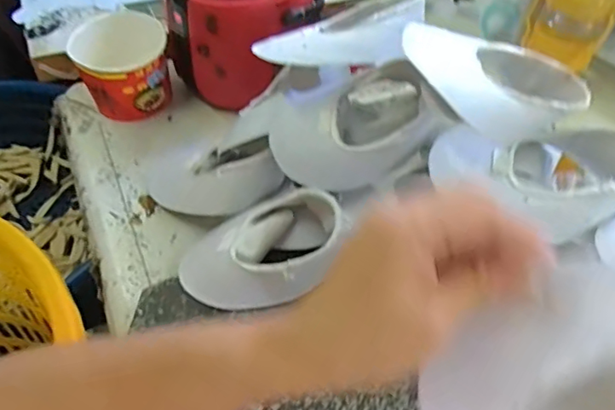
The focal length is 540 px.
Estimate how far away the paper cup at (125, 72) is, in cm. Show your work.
Edges: (119, 9), (118, 121)
True size: about 13.9 cm
Apparent size = sqrt((119 - 118)^2 + (121 - 9)^2) = 112 px
Distance = focal length * true size / apparent size = 540 * 13.9 / 112 = 67.0 cm
